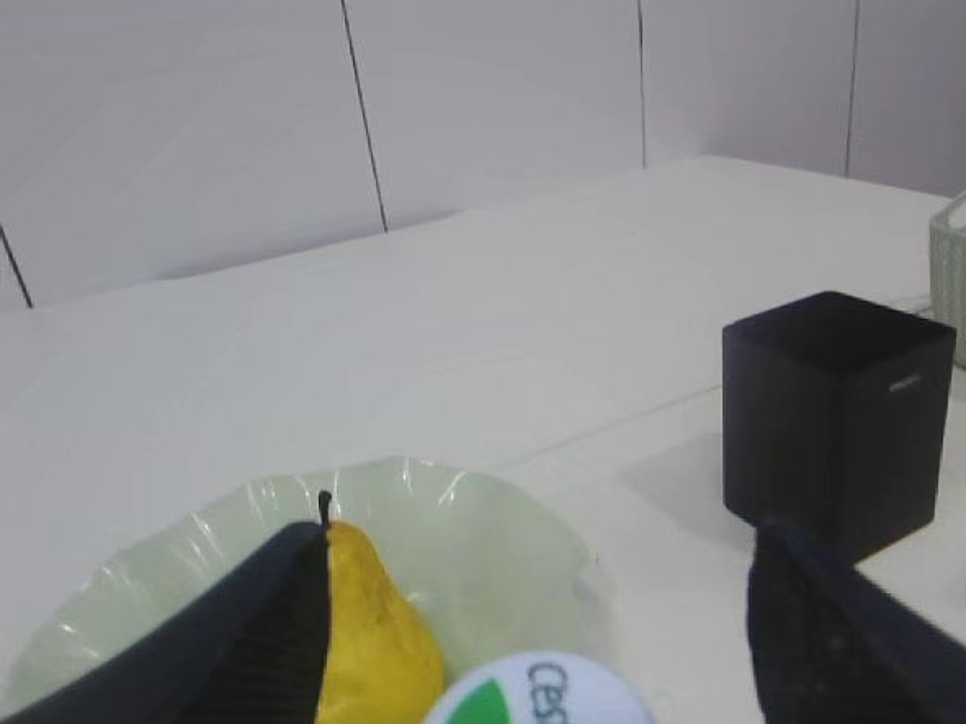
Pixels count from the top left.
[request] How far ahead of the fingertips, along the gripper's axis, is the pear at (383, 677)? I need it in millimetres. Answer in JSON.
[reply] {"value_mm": 121}
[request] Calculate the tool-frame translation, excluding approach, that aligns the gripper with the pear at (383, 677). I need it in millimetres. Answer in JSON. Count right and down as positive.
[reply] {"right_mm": -52, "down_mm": 128}
